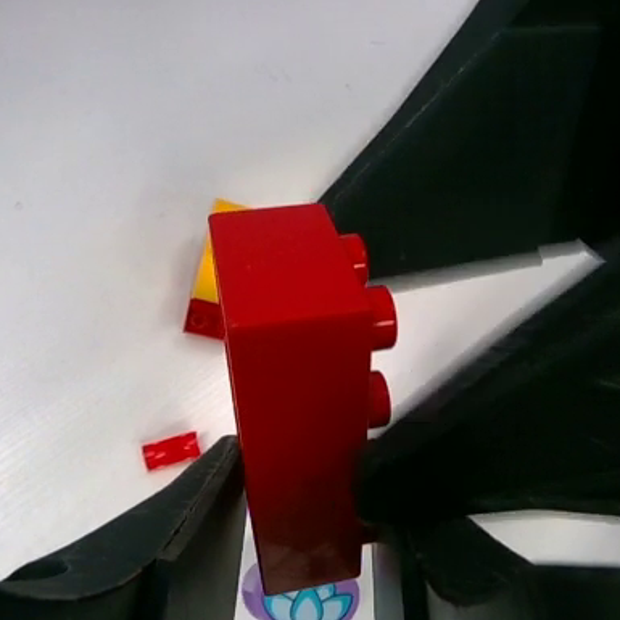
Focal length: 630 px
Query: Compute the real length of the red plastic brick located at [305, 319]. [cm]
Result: About 6.8 centimeters.
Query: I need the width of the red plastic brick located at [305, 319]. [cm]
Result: About 2.2 centimeters.
